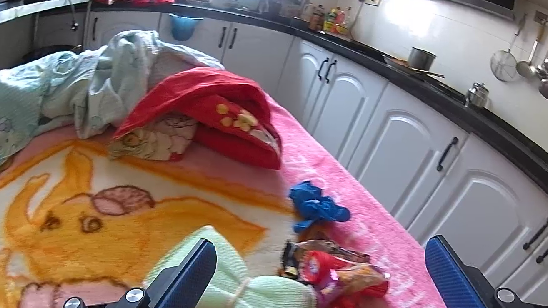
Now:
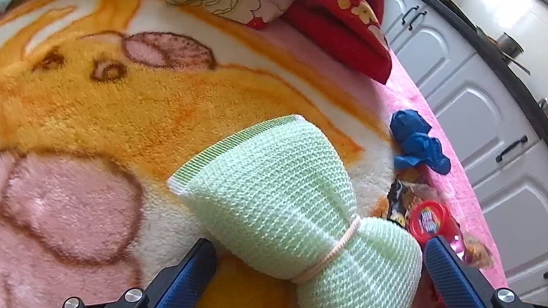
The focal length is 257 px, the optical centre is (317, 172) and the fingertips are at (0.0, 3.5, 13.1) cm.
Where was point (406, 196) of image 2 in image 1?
[297, 253]
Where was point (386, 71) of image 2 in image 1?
[274, 160]
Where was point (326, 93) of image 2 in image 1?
[233, 196]
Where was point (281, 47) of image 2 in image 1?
[196, 170]
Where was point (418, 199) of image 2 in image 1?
[307, 252]
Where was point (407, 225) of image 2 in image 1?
[299, 273]
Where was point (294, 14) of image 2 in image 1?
[201, 137]
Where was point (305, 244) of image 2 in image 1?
[215, 299]
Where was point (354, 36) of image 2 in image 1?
[245, 141]
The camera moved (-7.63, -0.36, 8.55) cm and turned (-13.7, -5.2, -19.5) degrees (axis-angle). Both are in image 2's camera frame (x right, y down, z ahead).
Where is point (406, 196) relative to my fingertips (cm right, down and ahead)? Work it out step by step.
Same point in image 1: (297, 253)
Lens distortion: small
Without the rotation = (297, 253) rotated by (13.7, 5.2, 19.5) degrees = (306, 183)
Shift in x = 306 − 406 = -100 px
Pixels from centre = 306 − 317 = -11 px
Depth = (focal length × move right − pixels from centre × move ahead) / shift = (257 × (-7.63) − (-11) × 8.55) / (-100) = (-1960.91 − (-94.05)) / (-100) = -1866.86 / (-100) = 18.7 cm
Right of the camera ≈ 6.7 cm
Down from the camera ≈ 1.8 cm
Offset = (right, down, depth) − fingertips = (6.7, 1.8, 18.7) − (0.0, 3.5, 13.1) = (6.7, -1.7, 5.6) cm
Is that point where the fingertips would close? no
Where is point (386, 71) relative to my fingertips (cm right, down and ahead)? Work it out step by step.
Same point in image 1: (274, 160)
Lens distortion: too large to triangulate
Depth by eye ≈ 25.1 cm
Right of the camera ≈ 7.4 cm
Down from the camera ≈ -10.8 cm
Offset = (right, down, depth) − fingertips = (7.4, -10.8, 25.1) − (0.0, 3.5, 13.1) = (7.4, -14.3, 12.0) cm
Is that point where the fingertips would close? no
